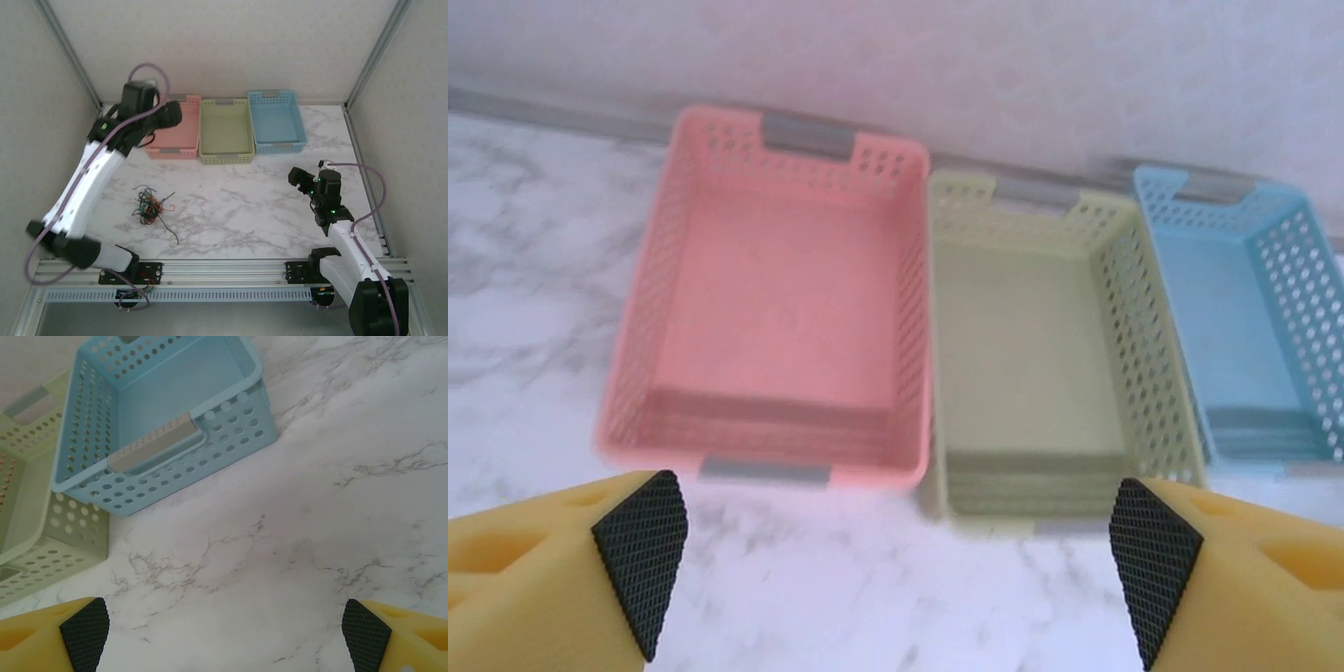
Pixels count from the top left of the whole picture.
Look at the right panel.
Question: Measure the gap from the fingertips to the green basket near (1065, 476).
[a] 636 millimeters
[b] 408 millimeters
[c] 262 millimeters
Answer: b

